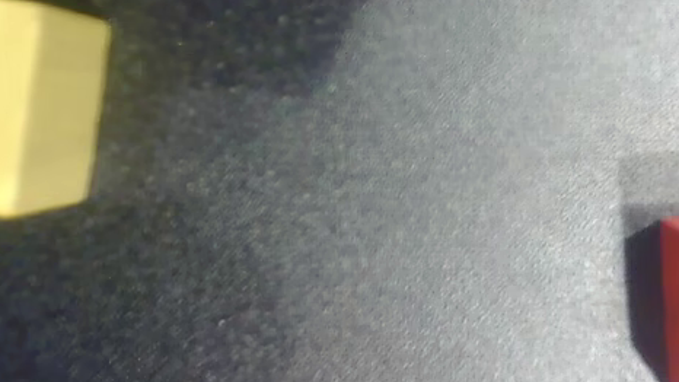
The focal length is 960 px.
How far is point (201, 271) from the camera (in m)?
0.16
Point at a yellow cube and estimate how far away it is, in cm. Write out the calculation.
Pixel: (19, 61)
Edges: (3, 217), (25, 1)
Size in the image = sqrt((25 - 3)^2 + (217 - 1)^2) = 217 px
Real size: about 3.1 cm
Distance = focal length * real size / size in the image = 960 * 3.1 / 217 = 13.7 cm
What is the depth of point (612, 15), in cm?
16.3
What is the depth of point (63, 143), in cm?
14.9
